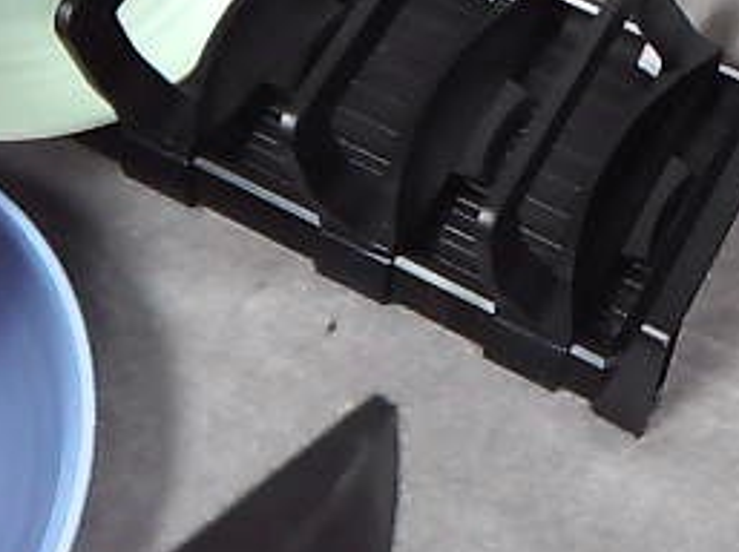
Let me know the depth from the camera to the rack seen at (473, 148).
About 38.8 cm.
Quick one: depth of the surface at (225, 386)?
About 38.4 cm.
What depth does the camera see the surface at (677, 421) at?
Roughly 36.6 cm from the viewpoint.
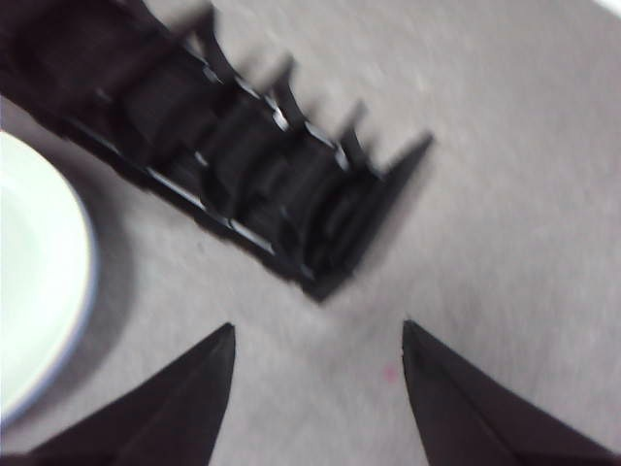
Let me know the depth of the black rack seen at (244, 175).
About 29.9 cm.
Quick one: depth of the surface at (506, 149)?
About 40.4 cm.
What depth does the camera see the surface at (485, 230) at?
Roughly 36.6 cm from the viewpoint.
